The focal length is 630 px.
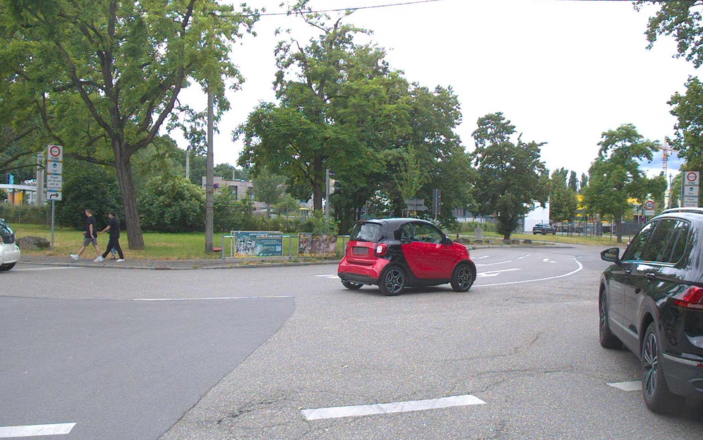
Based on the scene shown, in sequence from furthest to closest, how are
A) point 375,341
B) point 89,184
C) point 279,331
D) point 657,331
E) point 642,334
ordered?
point 89,184 > point 279,331 > point 375,341 > point 642,334 > point 657,331

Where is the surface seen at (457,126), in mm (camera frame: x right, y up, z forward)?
(9087, 7693, 54168)

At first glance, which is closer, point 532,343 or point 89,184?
point 532,343

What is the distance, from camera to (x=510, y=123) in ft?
203

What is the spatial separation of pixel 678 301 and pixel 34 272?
659 inches

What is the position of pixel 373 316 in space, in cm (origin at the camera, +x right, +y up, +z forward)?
(34, -142, 976)

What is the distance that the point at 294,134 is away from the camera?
94.3 feet

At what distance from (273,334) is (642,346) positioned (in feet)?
14.5

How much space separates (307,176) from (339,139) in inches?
135

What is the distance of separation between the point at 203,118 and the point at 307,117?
187 inches

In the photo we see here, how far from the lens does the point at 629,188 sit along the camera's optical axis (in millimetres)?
71503

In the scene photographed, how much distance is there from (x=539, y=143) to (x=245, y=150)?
37276 mm

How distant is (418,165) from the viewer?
46.6 m

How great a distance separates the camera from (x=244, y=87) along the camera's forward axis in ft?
73.0

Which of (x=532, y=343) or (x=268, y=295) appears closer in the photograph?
(x=532, y=343)

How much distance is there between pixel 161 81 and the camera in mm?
25791

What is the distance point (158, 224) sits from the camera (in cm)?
4550

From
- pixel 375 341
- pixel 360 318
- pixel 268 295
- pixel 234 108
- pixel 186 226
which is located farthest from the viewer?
pixel 186 226

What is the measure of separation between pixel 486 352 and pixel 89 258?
755 inches

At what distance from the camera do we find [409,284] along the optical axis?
42.9 feet

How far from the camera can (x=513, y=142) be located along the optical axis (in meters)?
60.5

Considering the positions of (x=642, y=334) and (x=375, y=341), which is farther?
(x=375, y=341)

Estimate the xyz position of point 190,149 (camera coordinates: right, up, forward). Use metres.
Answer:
(-7.37, 3.10, 28.86)
